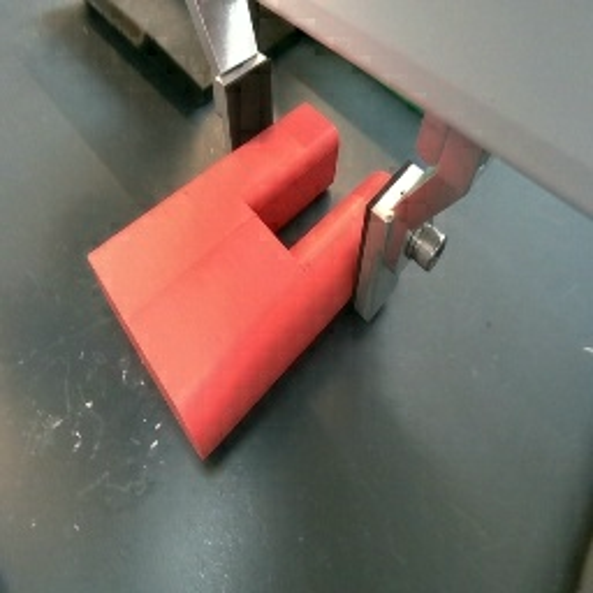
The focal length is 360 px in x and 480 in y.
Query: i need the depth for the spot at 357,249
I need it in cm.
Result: Roughly 13.5 cm from the viewpoint.
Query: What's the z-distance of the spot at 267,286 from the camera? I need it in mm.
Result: About 122 mm.
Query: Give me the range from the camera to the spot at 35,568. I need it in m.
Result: Roughly 0.098 m.
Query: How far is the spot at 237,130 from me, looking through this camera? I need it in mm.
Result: Its depth is about 155 mm.
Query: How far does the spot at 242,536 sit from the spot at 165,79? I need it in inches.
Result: 7.1 in or so.
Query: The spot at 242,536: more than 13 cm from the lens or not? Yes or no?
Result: no
